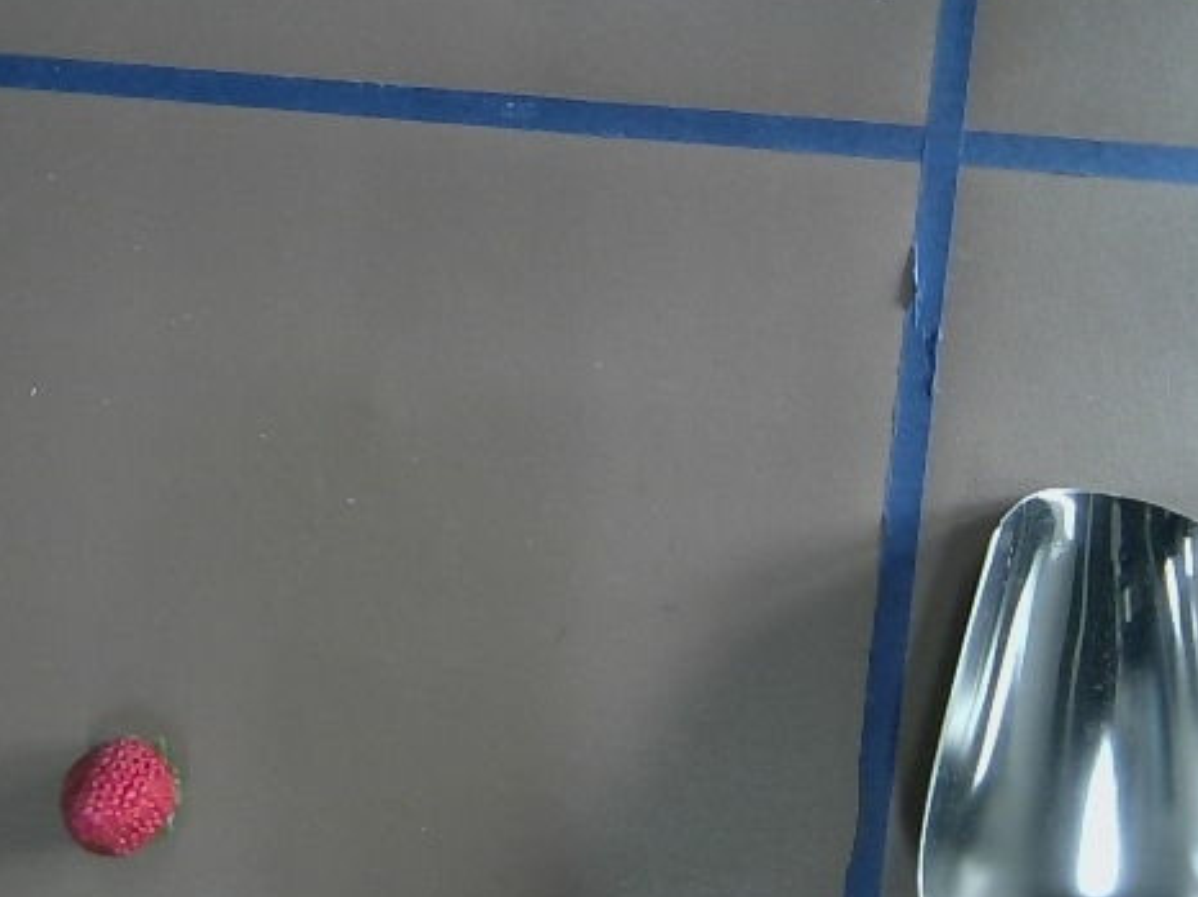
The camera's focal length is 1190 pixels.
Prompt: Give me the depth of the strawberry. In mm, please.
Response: Approximately 327 mm.

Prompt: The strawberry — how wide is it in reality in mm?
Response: Approximately 31 mm.

